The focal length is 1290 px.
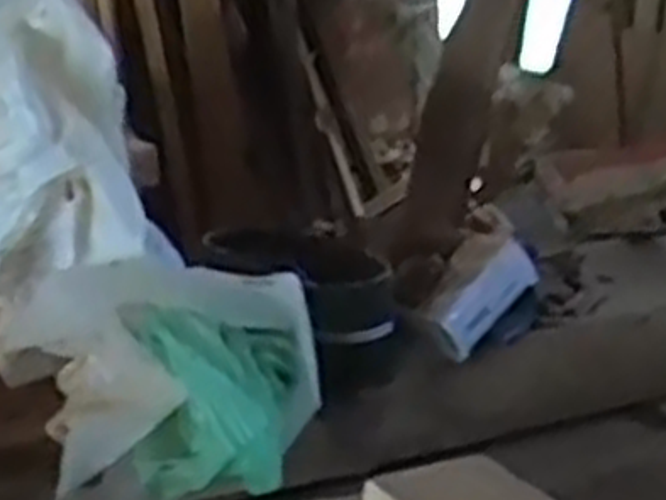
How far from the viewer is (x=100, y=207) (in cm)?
103.6

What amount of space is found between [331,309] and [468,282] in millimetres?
128

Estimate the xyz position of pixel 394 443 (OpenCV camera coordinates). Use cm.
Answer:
(5.9, 18.6, 124.5)

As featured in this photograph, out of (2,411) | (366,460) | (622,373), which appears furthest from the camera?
(622,373)

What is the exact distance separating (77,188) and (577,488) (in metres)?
0.64

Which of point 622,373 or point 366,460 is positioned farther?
point 622,373

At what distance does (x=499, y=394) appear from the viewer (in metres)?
1.27

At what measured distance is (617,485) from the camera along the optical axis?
137.9 cm

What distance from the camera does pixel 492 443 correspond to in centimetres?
131.3

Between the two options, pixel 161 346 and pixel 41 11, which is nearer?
pixel 161 346

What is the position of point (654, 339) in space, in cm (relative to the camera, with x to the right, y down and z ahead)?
(34.3, 9.6, 137.3)

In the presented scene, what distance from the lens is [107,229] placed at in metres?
1.04

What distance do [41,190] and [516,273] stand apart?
0.45m

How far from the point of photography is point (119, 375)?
103.4cm

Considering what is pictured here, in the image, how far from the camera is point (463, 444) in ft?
4.17

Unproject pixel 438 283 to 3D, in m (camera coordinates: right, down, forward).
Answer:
(0.098, 0.032, 1.202)

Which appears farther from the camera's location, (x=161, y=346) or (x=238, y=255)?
(x=238, y=255)

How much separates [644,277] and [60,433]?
31.81 inches

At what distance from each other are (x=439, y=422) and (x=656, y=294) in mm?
399

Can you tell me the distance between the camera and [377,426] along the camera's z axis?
1.23 m

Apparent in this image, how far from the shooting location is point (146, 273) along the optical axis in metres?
1.06

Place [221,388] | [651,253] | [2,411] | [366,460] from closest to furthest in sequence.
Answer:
[221,388] → [2,411] → [366,460] → [651,253]

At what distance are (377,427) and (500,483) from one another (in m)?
0.37
